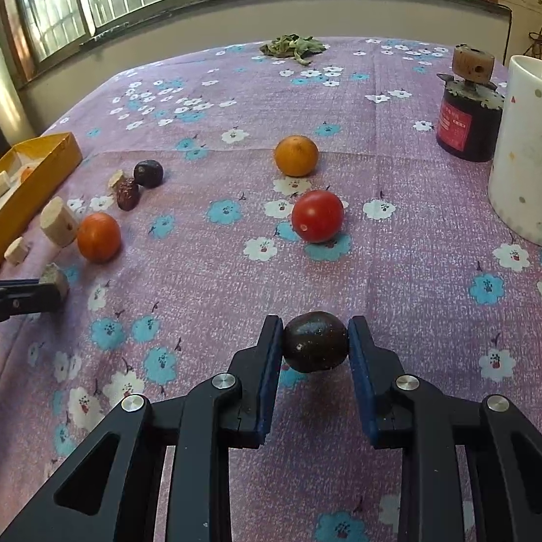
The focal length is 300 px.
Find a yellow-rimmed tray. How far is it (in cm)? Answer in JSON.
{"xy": [57, 152], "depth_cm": 25.3}
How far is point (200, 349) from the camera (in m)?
0.141
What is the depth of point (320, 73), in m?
0.366
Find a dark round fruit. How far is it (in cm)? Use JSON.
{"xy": [315, 336], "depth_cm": 10.9}
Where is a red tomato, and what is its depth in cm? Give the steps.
Pixel: (318, 212)
Opposite edges: (291, 216), (343, 216)
Size in the image = 343 − 291 = 52 px
Actual size ≈ 2.9 cm
Distance from the camera = focal length × actual size / size in the image = 300 × 2.9 / 52 = 16.7 cm
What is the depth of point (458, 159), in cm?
22.5
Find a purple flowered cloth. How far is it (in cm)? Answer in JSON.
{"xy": [370, 116], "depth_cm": 27.6}
